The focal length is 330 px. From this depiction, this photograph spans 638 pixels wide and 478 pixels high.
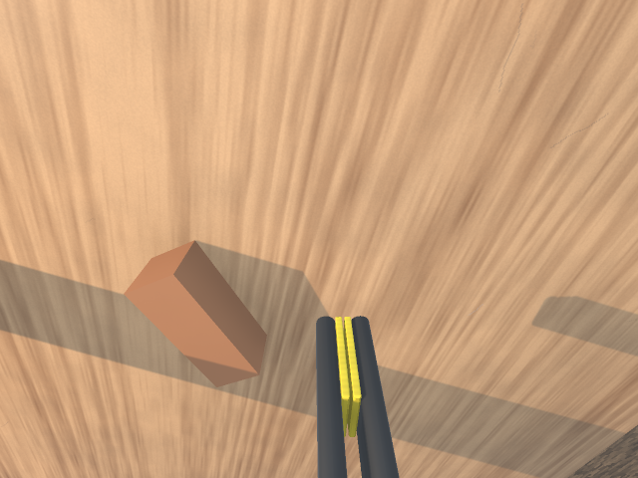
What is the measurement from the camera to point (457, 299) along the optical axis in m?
0.18

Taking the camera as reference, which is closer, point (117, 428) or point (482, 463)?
point (117, 428)

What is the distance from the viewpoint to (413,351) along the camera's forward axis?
0.20m

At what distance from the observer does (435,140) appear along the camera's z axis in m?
0.13

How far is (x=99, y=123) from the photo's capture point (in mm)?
130

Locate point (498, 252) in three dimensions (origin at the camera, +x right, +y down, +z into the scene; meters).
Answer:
(0.088, 0.007, 0.160)

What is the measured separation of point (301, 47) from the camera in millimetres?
115

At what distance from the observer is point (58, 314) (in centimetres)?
18.5

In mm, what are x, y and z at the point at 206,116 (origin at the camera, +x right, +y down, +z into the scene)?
(-44, -48, 128)

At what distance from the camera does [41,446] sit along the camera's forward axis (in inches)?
10.36

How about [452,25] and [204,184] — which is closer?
[452,25]

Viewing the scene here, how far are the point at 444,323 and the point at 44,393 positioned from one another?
269 mm

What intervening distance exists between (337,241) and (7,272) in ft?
0.56

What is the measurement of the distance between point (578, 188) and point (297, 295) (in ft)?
0.46

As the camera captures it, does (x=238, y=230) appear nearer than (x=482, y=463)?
Yes

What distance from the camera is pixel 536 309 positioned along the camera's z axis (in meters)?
0.18

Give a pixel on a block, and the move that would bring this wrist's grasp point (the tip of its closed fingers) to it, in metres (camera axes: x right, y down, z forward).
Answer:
(199, 314), offset (-0.061, 0.000, 0.035)

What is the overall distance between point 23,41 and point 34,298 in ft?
0.43
